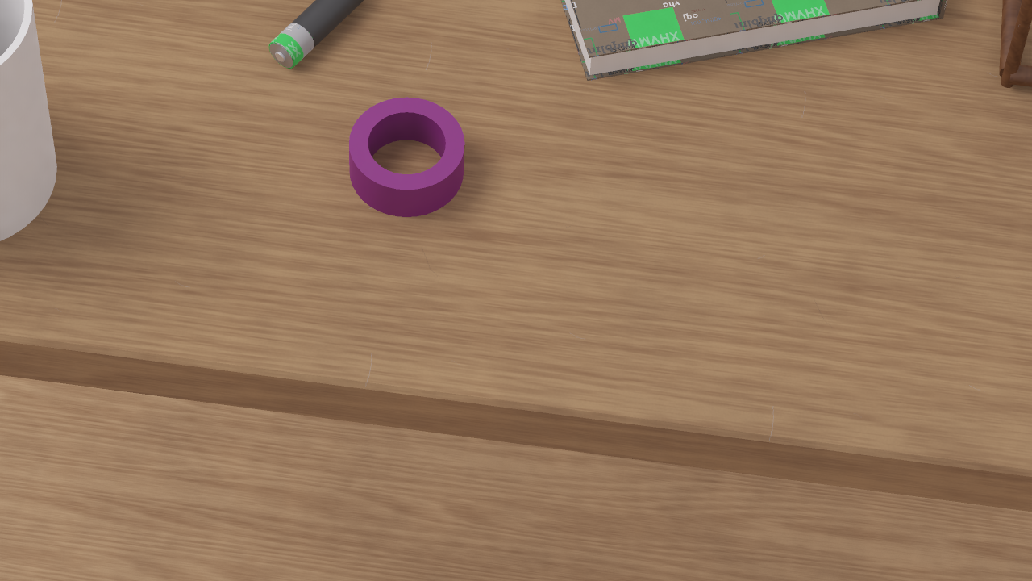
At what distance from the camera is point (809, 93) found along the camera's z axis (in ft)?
4.23

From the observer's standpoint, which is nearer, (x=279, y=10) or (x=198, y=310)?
(x=198, y=310)

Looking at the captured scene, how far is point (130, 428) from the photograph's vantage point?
6.916ft

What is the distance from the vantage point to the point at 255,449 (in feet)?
6.90

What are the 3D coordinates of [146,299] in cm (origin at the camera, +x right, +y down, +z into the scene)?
(-14.9, 0.4, 121.8)

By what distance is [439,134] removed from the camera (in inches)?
49.31

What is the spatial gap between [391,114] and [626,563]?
0.86m

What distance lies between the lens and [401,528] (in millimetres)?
2071

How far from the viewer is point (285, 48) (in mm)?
1276

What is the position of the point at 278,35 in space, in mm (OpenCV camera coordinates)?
(-101, -108, 1283)

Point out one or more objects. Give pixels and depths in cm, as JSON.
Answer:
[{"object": "battery", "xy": [310, 30], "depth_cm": 128.2}]

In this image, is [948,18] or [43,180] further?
[948,18]

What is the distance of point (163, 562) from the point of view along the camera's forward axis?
80.68 inches

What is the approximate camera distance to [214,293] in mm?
1221

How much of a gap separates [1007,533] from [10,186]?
1051 mm

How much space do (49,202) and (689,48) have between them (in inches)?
10.97

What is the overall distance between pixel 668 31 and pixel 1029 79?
155mm
